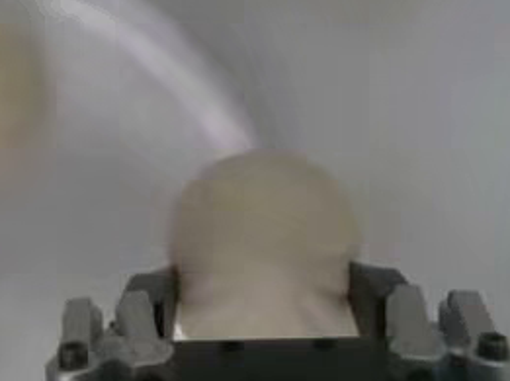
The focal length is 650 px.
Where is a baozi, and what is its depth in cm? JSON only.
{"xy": [262, 245], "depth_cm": 22.8}
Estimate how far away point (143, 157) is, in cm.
35.1
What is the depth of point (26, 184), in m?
0.335
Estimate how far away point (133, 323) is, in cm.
17.6
